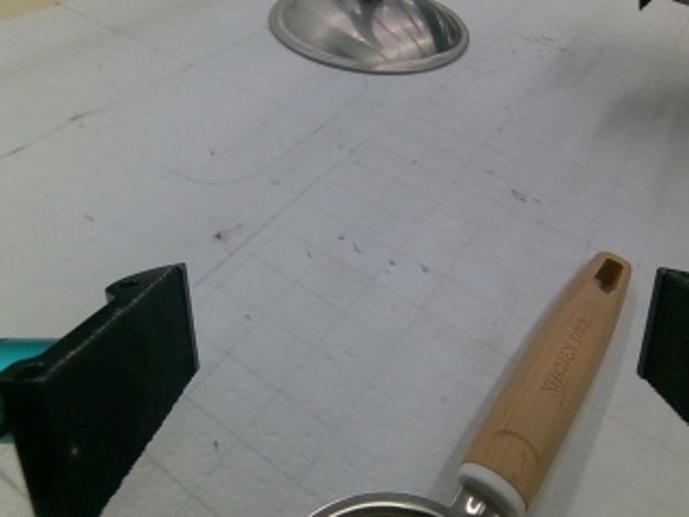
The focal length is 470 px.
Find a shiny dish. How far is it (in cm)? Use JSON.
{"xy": [369, 33], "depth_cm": 33.2}
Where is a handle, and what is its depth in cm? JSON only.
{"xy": [552, 378], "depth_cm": 15.0}
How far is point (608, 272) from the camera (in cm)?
19.6
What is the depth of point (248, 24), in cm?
33.3
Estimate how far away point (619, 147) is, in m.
0.28
